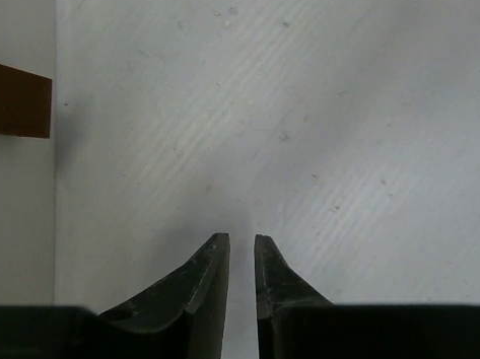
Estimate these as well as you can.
[request] Which way is the dark red handle at x=0, y=95 from the gripper, left or right? Use a full sentence.
[reply] In this image, the dark red handle at x=0, y=95 sits on the gripper's left.
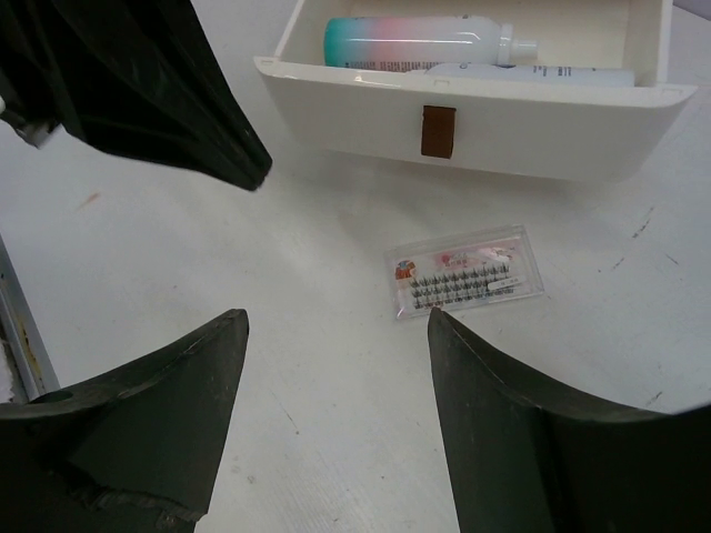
[request] Which way is the white bottle at x=533, y=74 from the gripper, left or right? Use a full sentence.
[reply] In this image, the white bottle at x=533, y=74 sits on the gripper's right.
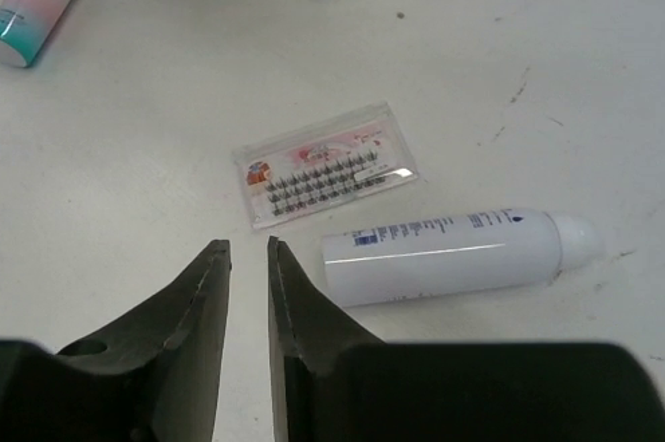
[request] Which way is the bottle at x=451, y=255 from the gripper, left or right? Use a full sentence.
[reply] In this image, the bottle at x=451, y=255 sits on the gripper's right.
